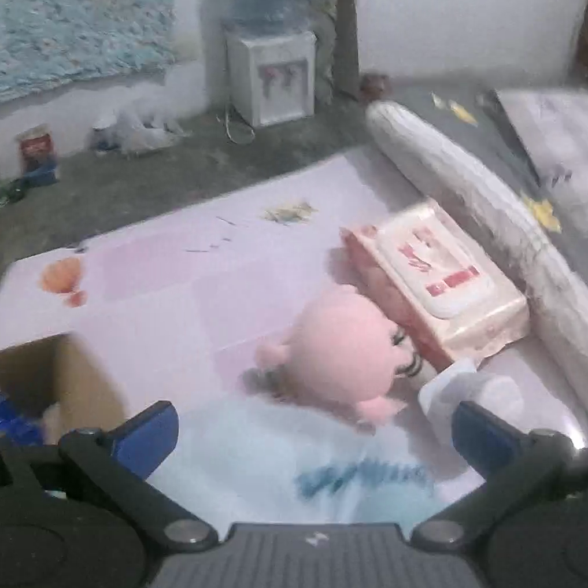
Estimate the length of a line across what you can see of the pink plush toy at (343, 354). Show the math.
Real size ≈ 9.1 cm
Edge pixels: (318, 398), (373, 303)
Apparent size = √((373 − 318)² + (398 − 303)²) = 110 px
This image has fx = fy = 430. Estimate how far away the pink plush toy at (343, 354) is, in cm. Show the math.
Distance = focal length × real size ÷ apparent size = 430 × 9.1 ÷ 110 = 35.6 cm
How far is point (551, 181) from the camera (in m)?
0.474
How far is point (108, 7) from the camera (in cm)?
111.6
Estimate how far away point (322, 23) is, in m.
1.377
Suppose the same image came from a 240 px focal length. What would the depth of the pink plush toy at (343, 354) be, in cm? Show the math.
Distance = focal length × real size ÷ apparent size = 240 × 9.1 ÷ 110 = 19.9 cm
